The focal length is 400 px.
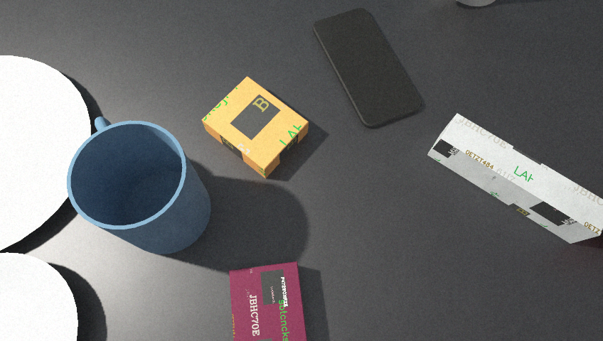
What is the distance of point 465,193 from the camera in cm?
43.0

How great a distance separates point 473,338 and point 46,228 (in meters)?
0.429

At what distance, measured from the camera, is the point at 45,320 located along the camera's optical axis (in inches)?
14.40

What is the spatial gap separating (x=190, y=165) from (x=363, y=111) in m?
0.212

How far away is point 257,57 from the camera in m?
0.481

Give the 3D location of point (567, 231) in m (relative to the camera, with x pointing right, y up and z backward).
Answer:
(0.265, -0.061, -0.401)

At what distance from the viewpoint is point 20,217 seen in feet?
1.281

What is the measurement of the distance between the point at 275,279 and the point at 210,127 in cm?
16.9

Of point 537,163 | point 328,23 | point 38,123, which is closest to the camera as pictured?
point 537,163

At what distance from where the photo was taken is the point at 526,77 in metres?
0.486

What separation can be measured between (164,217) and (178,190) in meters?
0.023

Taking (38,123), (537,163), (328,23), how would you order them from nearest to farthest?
1. (537,163)
2. (38,123)
3. (328,23)

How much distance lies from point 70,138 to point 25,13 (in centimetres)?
19.7

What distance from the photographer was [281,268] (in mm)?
369

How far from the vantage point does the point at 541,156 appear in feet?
1.474

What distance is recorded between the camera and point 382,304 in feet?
1.268

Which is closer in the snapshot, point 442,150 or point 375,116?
point 442,150

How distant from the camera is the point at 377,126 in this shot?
0.452 m

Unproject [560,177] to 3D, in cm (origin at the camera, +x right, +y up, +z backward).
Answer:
(25.4, -0.7, -39.4)

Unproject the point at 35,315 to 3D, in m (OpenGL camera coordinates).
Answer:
(-0.243, -0.132, -0.367)

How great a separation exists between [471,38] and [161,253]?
44.3 cm

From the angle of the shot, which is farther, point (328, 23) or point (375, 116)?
point (328, 23)
